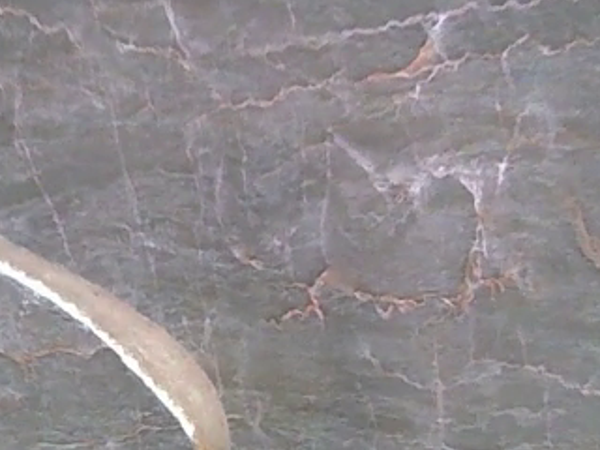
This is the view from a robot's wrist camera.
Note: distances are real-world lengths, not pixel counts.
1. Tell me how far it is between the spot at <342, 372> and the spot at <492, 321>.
Approx. 33mm
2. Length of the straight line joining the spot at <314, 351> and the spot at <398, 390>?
Approx. 19mm
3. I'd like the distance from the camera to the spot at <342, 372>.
Approx. 155mm
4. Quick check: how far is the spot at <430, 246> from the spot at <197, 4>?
Approx. 69mm
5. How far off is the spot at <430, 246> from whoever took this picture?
Approx. 155mm
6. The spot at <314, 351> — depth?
Approx. 154mm
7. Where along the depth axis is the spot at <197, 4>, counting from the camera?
Approx. 150mm
